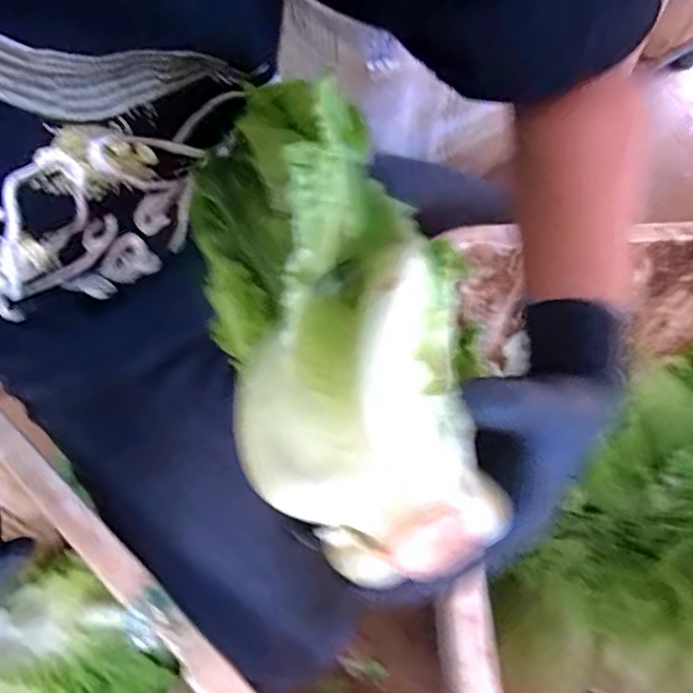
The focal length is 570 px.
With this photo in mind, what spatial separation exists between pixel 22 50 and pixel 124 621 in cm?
58.0

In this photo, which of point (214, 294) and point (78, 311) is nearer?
point (214, 294)

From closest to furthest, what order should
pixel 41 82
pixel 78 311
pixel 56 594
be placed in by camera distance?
pixel 41 82 < pixel 78 311 < pixel 56 594

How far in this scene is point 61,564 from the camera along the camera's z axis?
64.7 centimetres

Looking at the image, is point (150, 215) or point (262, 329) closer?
point (262, 329)

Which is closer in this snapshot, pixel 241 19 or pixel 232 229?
pixel 241 19

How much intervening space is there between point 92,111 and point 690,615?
2.433 feet

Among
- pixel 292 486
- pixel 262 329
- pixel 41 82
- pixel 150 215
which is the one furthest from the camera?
pixel 150 215

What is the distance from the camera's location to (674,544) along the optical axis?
654mm

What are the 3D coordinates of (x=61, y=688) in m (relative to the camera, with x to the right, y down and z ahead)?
(-0.276, 0.331, 0.554)

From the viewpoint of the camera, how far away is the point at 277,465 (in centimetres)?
20.1

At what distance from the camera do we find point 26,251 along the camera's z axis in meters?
0.282

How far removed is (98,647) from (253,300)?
517 mm

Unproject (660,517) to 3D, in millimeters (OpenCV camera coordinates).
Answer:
(363, 197, 663)

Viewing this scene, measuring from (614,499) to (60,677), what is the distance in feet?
2.070

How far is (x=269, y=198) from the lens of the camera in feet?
0.816

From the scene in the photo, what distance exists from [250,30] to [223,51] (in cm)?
1.4

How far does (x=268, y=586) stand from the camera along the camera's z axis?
17.71 inches

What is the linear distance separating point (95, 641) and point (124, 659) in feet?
0.204

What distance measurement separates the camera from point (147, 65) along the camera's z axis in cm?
23.5

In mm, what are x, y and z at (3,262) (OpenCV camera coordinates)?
(-166, -41, 278)

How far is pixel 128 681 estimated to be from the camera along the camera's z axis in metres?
0.545

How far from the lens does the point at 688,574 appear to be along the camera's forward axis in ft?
2.113
